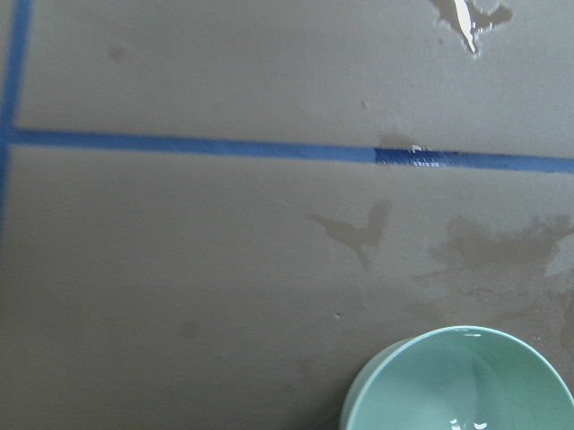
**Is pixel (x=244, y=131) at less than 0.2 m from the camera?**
No.

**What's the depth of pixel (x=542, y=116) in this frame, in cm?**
Around 27.3 cm.

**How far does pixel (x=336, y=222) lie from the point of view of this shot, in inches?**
Around 9.6 in.

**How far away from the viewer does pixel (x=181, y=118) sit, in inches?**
Around 9.5 in.

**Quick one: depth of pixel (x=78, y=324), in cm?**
Around 21.8 cm.

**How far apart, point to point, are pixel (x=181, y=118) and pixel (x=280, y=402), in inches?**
Around 6.6 in.

